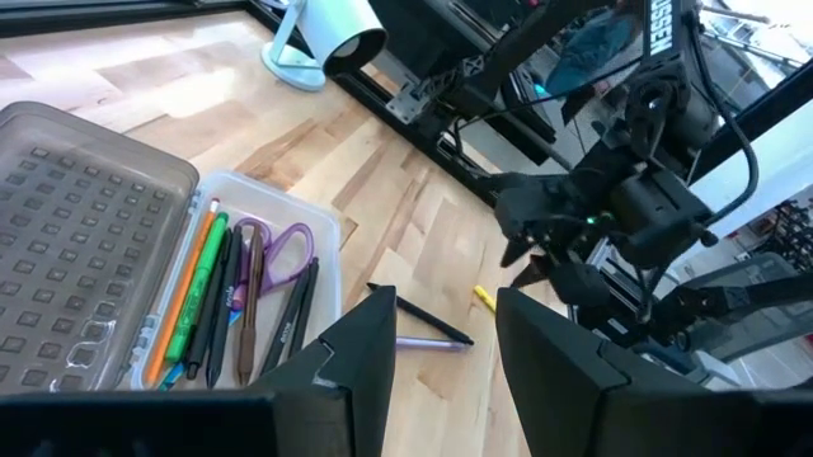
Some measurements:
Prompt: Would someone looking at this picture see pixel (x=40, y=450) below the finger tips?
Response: Yes.

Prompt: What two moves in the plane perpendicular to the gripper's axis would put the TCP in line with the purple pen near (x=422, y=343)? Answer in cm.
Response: Right: 0.2 cm; down: 21.1 cm.

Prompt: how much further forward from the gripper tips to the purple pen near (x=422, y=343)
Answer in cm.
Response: 28.5 cm.

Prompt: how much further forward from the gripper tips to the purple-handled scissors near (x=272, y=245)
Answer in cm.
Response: 26.9 cm.

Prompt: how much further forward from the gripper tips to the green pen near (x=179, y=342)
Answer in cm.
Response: 14.8 cm.

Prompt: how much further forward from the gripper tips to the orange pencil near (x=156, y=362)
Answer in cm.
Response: 13.4 cm.

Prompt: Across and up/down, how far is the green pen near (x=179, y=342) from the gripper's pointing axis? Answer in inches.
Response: Left: 6.8 in; down: 4.5 in.

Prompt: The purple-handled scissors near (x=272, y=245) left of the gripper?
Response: Yes.

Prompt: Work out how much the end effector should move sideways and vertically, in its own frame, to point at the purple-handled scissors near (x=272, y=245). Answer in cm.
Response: Left: 14.3 cm; down: 9.0 cm.

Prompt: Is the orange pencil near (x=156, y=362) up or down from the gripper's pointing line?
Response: Down.

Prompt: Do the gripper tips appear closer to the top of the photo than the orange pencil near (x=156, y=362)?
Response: Yes.

